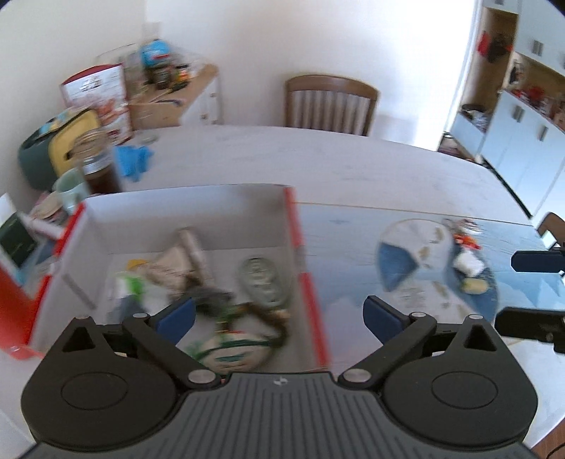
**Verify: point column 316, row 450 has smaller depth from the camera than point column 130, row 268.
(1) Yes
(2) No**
1

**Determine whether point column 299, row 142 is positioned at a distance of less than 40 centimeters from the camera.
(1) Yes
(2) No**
2

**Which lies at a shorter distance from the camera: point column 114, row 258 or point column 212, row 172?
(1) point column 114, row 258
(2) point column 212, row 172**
1

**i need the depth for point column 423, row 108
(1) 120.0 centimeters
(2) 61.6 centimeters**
1

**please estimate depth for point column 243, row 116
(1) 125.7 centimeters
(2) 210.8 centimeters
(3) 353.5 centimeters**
1

